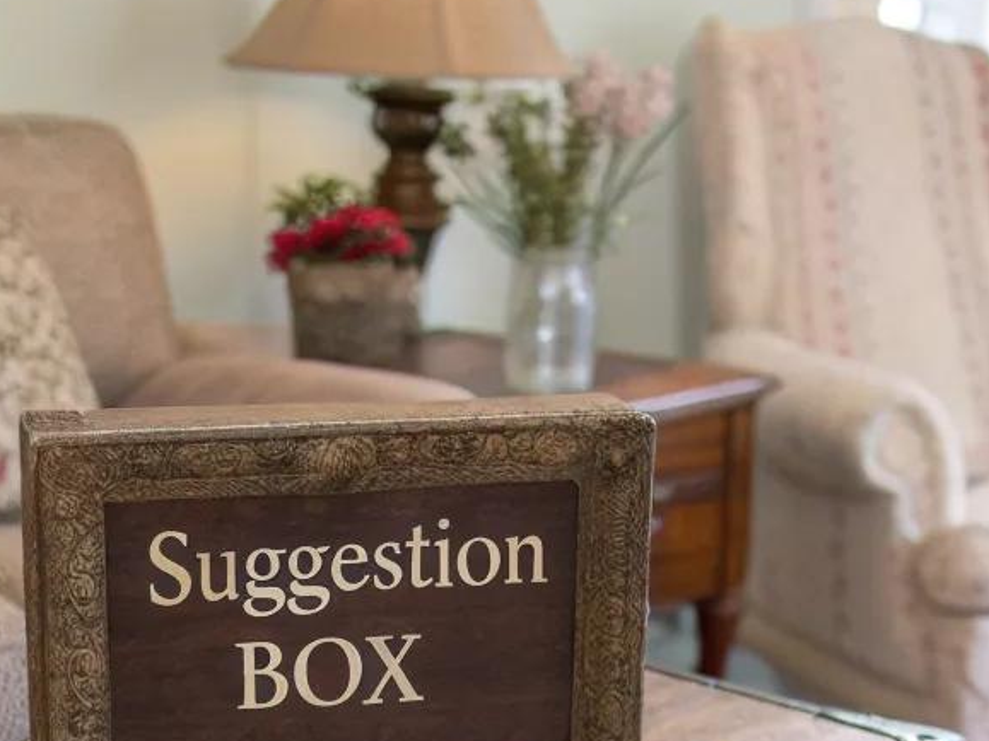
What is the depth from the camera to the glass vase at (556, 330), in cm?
285.0
